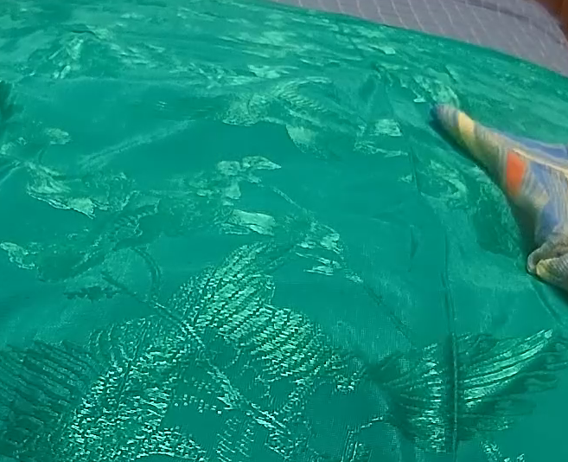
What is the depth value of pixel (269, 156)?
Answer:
225 millimeters
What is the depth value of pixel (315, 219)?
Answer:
181 millimeters
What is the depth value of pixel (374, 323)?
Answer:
136 millimeters
